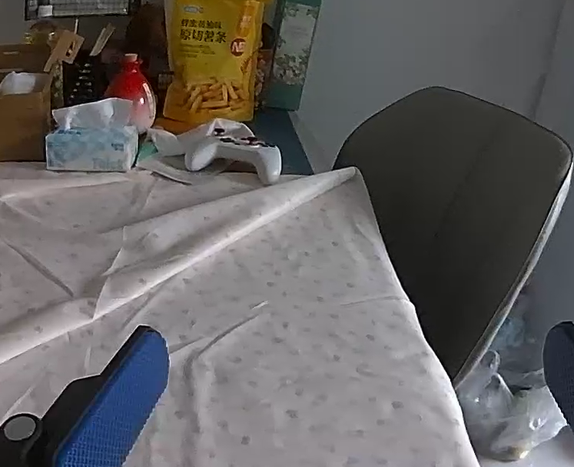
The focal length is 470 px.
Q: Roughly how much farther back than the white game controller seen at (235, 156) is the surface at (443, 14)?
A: about 36.2 cm
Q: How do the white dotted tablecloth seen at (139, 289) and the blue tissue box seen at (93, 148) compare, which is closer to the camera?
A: the white dotted tablecloth
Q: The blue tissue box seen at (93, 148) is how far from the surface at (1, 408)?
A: about 44.0 cm
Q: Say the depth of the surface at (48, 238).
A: about 52.0 cm
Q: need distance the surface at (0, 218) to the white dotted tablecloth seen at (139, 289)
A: about 24.6 cm
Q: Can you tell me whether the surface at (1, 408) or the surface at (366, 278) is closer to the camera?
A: the surface at (1, 408)
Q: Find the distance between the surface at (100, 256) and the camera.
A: about 50.6 cm
